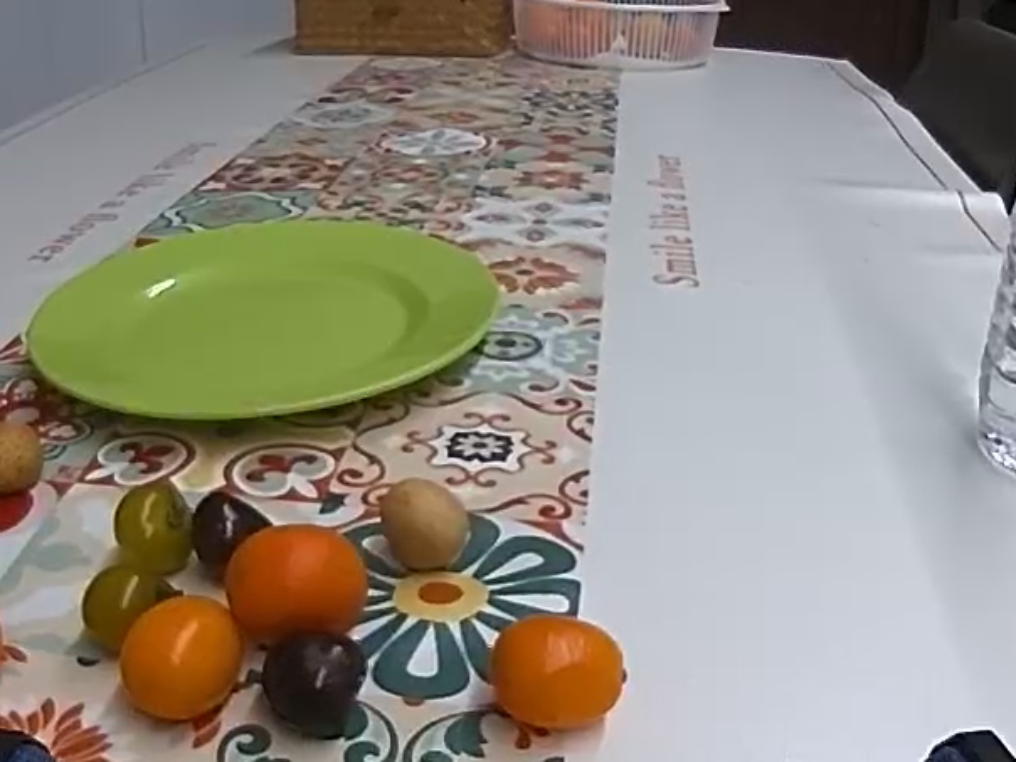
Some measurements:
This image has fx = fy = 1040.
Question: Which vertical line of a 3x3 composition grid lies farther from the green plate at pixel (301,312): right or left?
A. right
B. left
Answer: A

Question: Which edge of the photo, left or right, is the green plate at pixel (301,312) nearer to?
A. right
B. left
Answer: B

